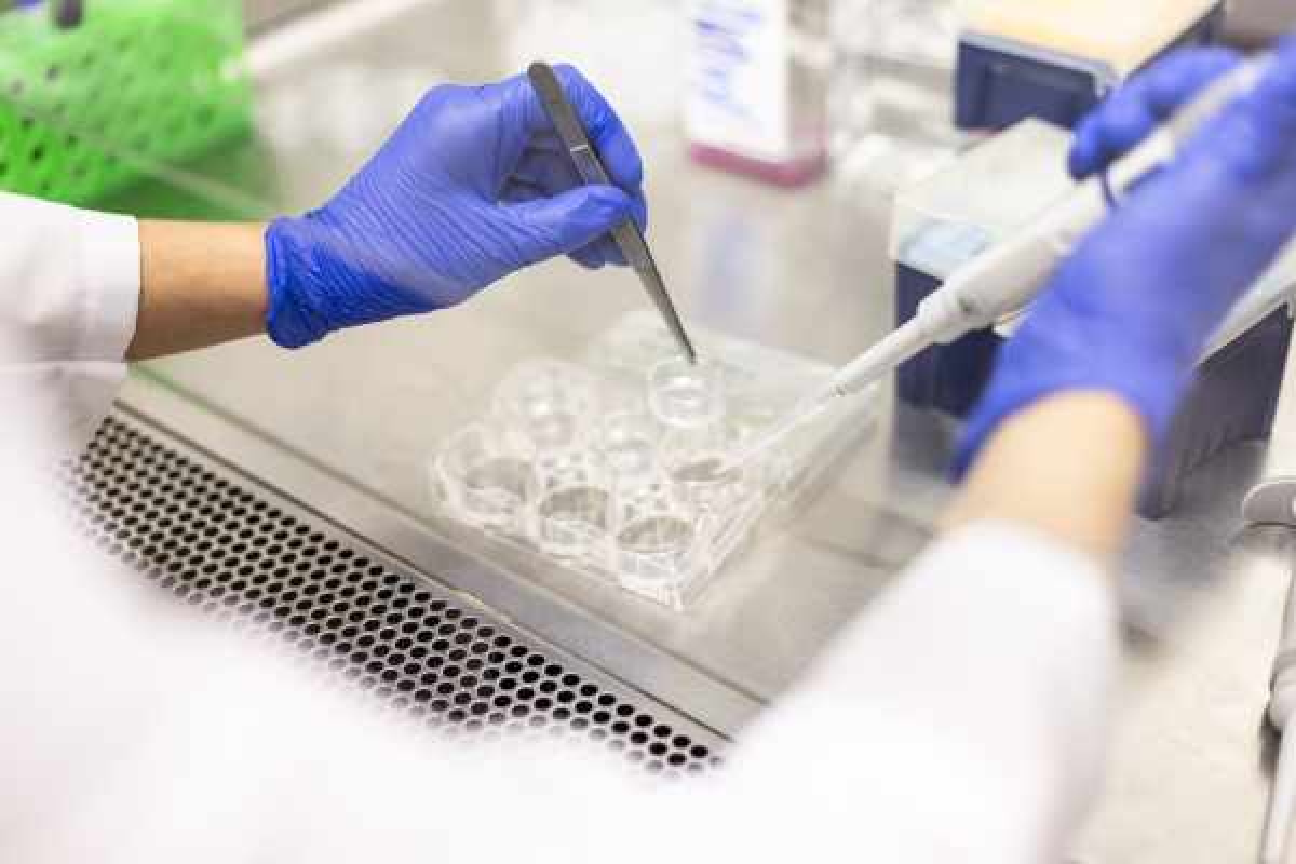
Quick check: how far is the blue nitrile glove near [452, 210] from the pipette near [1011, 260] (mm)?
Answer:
Looks like 226 mm.
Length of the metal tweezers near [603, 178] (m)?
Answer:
Somewhere around 0.129 m.
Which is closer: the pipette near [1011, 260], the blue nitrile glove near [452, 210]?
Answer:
The pipette sits closer.
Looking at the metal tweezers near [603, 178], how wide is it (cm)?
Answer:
About 0.9 cm.
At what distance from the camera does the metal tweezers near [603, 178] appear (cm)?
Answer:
It's roughly 66.9 cm from the lens.
